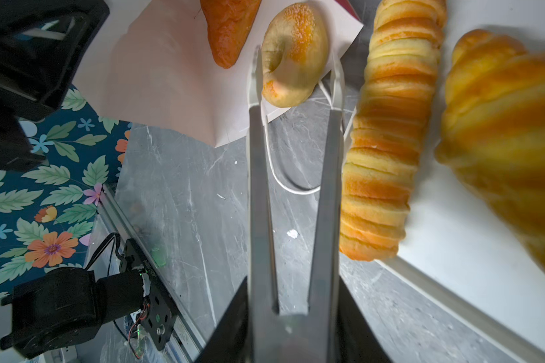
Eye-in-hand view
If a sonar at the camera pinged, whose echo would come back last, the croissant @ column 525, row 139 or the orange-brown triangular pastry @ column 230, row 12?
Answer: The orange-brown triangular pastry.
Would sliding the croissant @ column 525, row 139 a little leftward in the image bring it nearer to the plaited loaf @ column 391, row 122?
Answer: Yes.
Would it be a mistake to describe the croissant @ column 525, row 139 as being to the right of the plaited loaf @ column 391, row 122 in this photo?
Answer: No.
